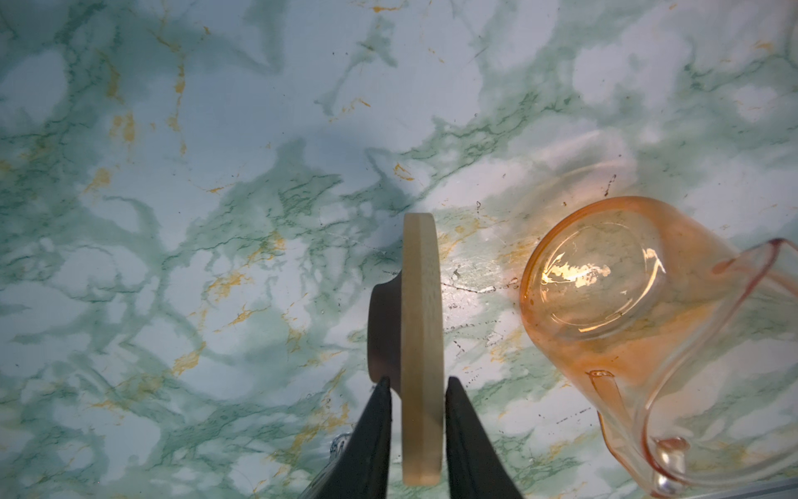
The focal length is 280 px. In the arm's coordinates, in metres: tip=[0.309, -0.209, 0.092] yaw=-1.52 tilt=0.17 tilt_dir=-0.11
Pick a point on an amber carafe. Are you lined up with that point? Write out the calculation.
Amber carafe: pixel (604, 294)
Spot straight below the gripper: (413, 392)
Offset right in the picture: about 0.124 m
Offset up in the picture: about -0.013 m (measured parallel to the ground, though from here the point appears above the landing spot)
Picture right, in the arm's axes = (cos(yaw), sin(yaw)) = (cos(-1.52), sin(-1.52)) = (0.051, -0.999)
Picture up, in the arm's axes = (-sin(yaw), cos(yaw)) = (0.999, 0.051)
Move = offset right * picture right + offset up * picture up = 0.124 * (0.051, -0.999) + (-0.013) * (0.999, 0.051) = (-0.007, -0.125) m
Goal = tip + move = (0.309, -0.209) + (-0.007, -0.125) = (0.302, -0.334) m
Length of the move = sqrt((-0.007)^2 + (-0.125)^2) = 0.125 m
Lined up (within 0.02 m)? 0.125 >= 0.02, so no
